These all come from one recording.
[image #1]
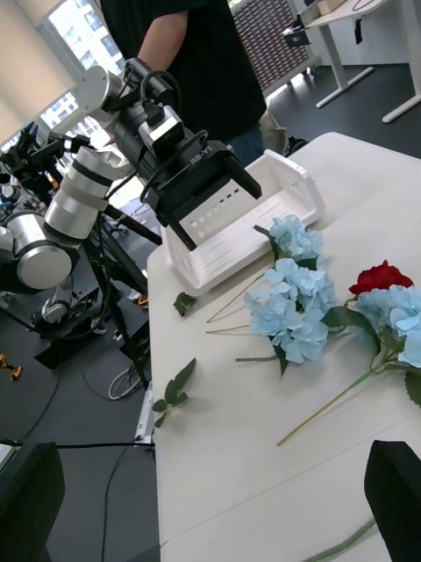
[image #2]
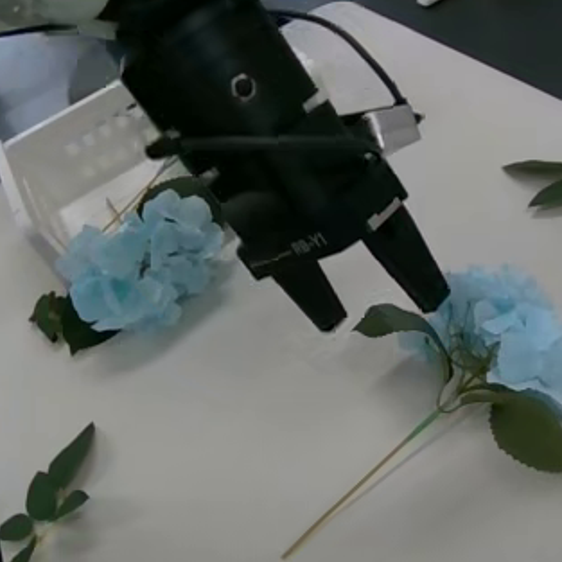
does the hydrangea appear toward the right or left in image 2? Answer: Left
